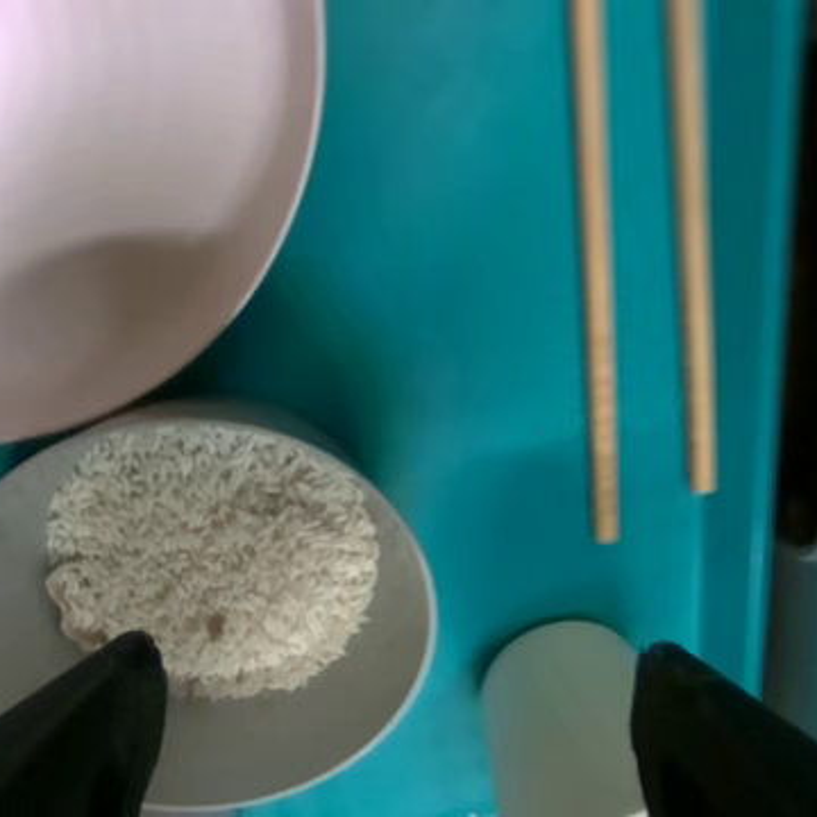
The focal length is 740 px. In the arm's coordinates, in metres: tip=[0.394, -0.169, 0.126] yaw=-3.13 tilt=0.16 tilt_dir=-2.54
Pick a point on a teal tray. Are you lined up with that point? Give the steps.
Teal tray: at (402, 337)
Where the gripper would land: (340, 370)
Error right in the picture ≈ 0.017 m
Error up in the picture ≈ 0.009 m
Picture right, in the arm's axes = (cos(yaw), sin(yaw)) = (cos(-3.13), sin(-3.13)) = (-1.000, -0.012)
Picture up, in the arm's axes = (-sin(yaw), cos(yaw)) = (0.012, -1.000)
Move = error right × picture right + error up × picture up = 0.017 × (-1.000, -0.012) + 0.009 × (0.012, -1.000) = (-0.017, -0.009) m
New position = tip + move = (0.394, -0.169) + (-0.017, -0.009) = (0.377, -0.178) m
Distance to move = √((-0.017)² + (-0.009)²) = 0.019 m
Lined up (within 0.02 m)? 0.019 < 0.02, so yes
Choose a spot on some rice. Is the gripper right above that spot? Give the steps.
Rice: at (209, 529)
Where the gripper would land: (340, 370)
Error right in the picture ≈ -0.041 m
Error up in the picture ≈ -0.047 m
Picture right, in the arm's axes = (cos(yaw), sin(yaw)) = (cos(-3.13), sin(-3.13)) = (-1.000, -0.012)
Picture up, in the arm's axes = (-sin(yaw), cos(yaw)) = (0.012, -1.000)
Move = error right × picture right + error up × picture up = -0.041 × (-1.000, -0.012) + (-0.047) × (0.012, -1.000) = (0.040, 0.047) m
New position = tip + move = (0.394, -0.169) + (0.040, 0.047) = (0.434, -0.122) m
Distance to move = √(0.040² + 0.047²) = 0.062 m
Lined up (within 0.02 m)? 0.062 ≥ 0.02, so no
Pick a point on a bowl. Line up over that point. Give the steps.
Bowl: at (255, 747)
Where the gripper would land: (340, 370)
Error right in the picture ≈ -0.029 m
Error up in the picture ≈ -0.105 m
Picture right, in the arm's axes = (cos(yaw), sin(yaw)) = (cos(-3.13), sin(-3.13)) = (-1.000, -0.012)
Picture up, in the arm's axes = (-sin(yaw), cos(yaw)) = (0.012, -1.000)
Move = error right × picture right + error up × picture up = -0.029 × (-1.000, -0.012) + (-0.105) × (0.012, -1.000) = (0.028, 0.105) m
New position = tip + move = (0.394, -0.169) + (0.028, 0.105) = (0.422, -0.064) m
Distance to move = √(0.028² + 0.105²) = 0.109 m
Lined up already (within 0.02 m)? 0.109 ≥ 0.02, so no
